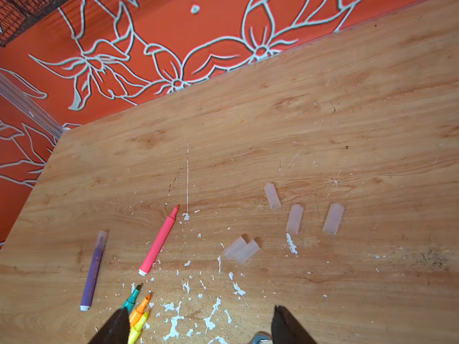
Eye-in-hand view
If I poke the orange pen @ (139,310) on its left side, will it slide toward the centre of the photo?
yes

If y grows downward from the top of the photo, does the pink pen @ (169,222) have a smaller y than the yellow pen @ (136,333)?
yes

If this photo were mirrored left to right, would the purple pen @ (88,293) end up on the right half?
yes

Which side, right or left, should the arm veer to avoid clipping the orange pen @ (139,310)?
right

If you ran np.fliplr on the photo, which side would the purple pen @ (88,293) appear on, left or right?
right

